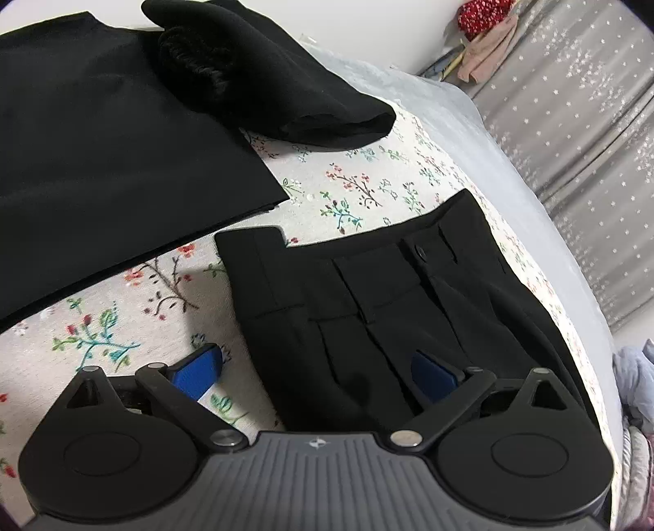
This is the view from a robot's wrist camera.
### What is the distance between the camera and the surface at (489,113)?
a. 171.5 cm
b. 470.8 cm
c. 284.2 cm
a.

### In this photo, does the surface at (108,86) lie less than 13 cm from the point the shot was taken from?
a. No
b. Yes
a.

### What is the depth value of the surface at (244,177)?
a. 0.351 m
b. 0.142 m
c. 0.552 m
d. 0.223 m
d.

